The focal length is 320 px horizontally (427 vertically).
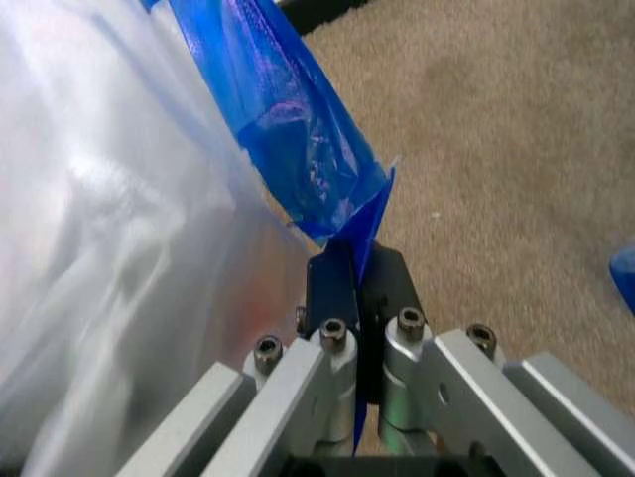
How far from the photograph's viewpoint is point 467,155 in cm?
35.8

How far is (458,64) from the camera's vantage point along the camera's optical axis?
0.41 meters

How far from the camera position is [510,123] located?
36.0cm

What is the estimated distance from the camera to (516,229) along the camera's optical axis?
12.31 inches

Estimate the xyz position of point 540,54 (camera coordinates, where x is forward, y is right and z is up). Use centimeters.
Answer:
(38.6, 27.3, 17.0)

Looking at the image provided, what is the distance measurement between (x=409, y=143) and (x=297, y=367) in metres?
0.35

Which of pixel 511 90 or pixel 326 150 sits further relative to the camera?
pixel 511 90

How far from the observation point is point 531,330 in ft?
0.91

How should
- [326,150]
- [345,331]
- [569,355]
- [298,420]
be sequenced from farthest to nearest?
1. [569,355]
2. [326,150]
3. [345,331]
4. [298,420]

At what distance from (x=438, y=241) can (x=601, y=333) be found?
14.0cm

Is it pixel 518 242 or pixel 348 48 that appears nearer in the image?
pixel 518 242

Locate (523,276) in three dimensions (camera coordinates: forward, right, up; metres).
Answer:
(0.294, 0.192, -0.024)

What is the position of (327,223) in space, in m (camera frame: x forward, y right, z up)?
(0.130, 0.005, 0.006)

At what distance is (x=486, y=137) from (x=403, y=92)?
0.11 meters

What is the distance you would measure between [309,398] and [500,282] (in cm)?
28.4

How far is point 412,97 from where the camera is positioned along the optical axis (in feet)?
1.34

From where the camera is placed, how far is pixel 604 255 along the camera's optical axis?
0.28 meters

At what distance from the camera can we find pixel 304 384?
0.234 feet

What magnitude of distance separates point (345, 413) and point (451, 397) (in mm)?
29

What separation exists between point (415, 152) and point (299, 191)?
0.939 ft

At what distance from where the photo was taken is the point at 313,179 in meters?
0.13

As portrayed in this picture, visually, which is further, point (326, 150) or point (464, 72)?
point (464, 72)

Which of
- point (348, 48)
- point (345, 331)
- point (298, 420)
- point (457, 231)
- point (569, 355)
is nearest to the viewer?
point (298, 420)
